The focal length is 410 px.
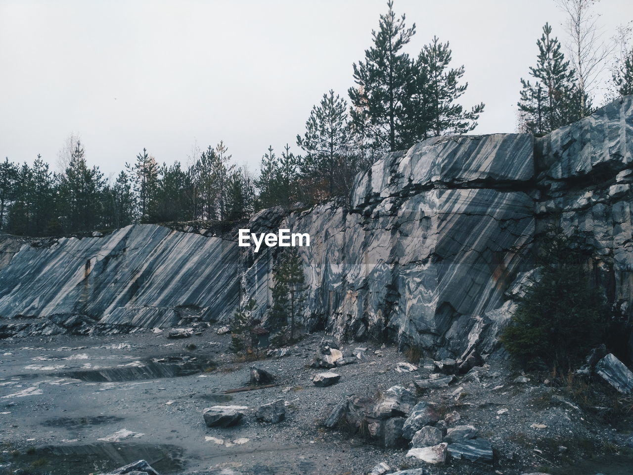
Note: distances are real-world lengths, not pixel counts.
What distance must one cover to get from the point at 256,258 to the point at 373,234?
42.4ft

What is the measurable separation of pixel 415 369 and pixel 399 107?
1748 centimetres

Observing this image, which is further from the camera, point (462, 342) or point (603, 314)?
point (462, 342)

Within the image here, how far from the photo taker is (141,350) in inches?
919

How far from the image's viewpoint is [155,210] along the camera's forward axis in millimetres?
37094

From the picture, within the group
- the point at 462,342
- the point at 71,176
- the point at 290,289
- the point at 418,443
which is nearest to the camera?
the point at 418,443

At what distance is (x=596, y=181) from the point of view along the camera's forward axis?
13797mm

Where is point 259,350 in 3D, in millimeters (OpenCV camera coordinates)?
(-2864, 5690, 20547)

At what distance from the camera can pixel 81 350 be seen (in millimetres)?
23688

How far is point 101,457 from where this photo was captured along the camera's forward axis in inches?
336

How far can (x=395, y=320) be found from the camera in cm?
1730

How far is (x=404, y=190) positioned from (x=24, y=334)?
28651mm

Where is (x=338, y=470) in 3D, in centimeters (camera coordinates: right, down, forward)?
(40, 435, 757)

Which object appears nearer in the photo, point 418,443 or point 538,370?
point 418,443

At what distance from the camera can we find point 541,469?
710 cm

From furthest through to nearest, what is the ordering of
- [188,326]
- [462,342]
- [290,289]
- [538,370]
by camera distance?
[188,326]
[290,289]
[462,342]
[538,370]

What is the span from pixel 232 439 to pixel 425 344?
8203mm

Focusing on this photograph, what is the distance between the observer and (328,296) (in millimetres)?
23031

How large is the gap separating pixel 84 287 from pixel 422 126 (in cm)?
2852

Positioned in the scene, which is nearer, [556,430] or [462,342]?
[556,430]

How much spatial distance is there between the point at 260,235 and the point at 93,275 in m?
14.4

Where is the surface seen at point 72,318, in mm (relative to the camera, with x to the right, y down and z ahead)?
(-18221, 6086, 30391)

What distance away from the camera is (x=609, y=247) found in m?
12.4
